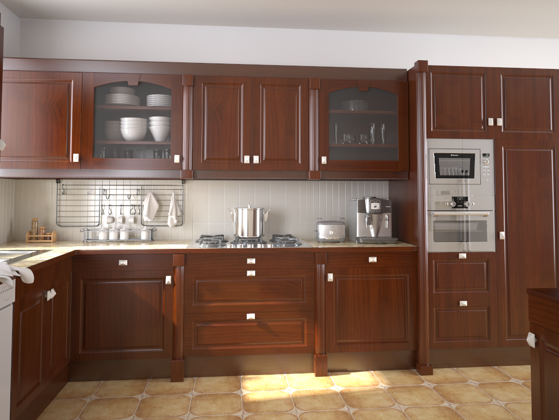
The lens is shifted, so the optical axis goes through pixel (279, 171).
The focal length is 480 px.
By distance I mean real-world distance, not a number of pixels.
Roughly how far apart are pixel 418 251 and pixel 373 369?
2.70ft

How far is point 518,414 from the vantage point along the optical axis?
253cm

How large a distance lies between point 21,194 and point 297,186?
6.64 ft

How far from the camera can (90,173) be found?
3140 millimetres

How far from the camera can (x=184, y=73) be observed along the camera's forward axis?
3230 mm

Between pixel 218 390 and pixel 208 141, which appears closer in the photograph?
pixel 218 390

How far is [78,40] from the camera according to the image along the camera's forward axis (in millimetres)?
3603

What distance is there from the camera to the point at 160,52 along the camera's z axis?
12.0 ft

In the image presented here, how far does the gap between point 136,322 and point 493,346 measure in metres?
2.34

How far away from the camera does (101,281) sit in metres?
2.99

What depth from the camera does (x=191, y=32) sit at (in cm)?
369

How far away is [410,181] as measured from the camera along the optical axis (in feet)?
11.0

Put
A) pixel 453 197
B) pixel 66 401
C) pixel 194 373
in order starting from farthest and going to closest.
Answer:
pixel 453 197 > pixel 194 373 > pixel 66 401

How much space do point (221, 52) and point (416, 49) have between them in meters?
1.56

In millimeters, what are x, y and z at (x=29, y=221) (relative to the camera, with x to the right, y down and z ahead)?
(-1816, 362, 3508)

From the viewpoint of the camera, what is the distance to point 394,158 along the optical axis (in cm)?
334

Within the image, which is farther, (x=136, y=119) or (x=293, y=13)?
(x=293, y=13)

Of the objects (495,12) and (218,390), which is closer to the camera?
(218,390)

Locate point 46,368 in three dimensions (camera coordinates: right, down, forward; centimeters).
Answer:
(-124, 105, 257)

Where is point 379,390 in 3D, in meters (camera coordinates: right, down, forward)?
(0.59, 1.29, 2.84)

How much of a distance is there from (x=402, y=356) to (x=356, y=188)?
4.11 ft

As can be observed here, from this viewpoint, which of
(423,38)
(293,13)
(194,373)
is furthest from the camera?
(423,38)

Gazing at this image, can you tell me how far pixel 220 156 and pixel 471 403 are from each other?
6.81ft
